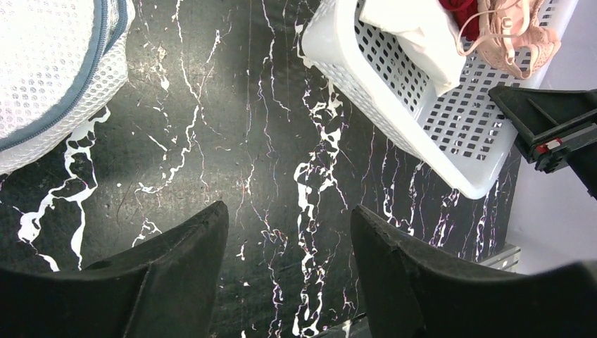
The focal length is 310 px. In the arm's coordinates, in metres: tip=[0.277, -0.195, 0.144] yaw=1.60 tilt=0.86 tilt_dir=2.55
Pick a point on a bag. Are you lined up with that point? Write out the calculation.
Bag: pixel (63, 39)
Spot straight below the gripper: (203, 166)
Gap right in the picture: about -0.083 m
Gap up in the picture: about 0.082 m
Picture right, in the arm's axes = (cos(yaw), sin(yaw)) = (cos(1.60), sin(1.60)) = (-0.029, 1.000)
Picture up, in the arm's axes = (-sin(yaw), cos(yaw)) = (-1.000, -0.029)
Move = gap right * picture right + gap up * picture up = -0.083 * (-0.029, 1.000) + 0.082 * (-1.000, -0.029) = (-0.080, -0.085) m
New position = tip + move = (0.277, -0.195) + (-0.080, -0.085) = (0.197, -0.280) m
Distance to move = sqrt((-0.080)^2 + (-0.085)^2) = 0.117 m
Lined up (within 0.02 m)? 0.117 >= 0.02, so no
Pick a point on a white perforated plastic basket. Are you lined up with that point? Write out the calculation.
White perforated plastic basket: pixel (450, 129)
Spot straight below the gripper: (203, 166)
Gap right in the picture: about 0.280 m
Gap up in the picture: about 0.023 m
Picture right, in the arm's axes = (cos(yaw), sin(yaw)) = (cos(1.60), sin(1.60)) = (-0.029, 1.000)
Picture up, in the arm's axes = (-sin(yaw), cos(yaw)) = (-1.000, -0.029)
Move = gap right * picture right + gap up * picture up = 0.280 * (-0.029, 1.000) + 0.023 * (-1.000, -0.029) = (-0.031, 0.279) m
New position = tip + move = (0.277, -0.195) + (-0.031, 0.279) = (0.246, 0.084) m
Distance to move = sqrt((-0.031)^2 + 0.279^2) = 0.281 m
Lined up (within 0.02 m)? 0.281 >= 0.02, so no
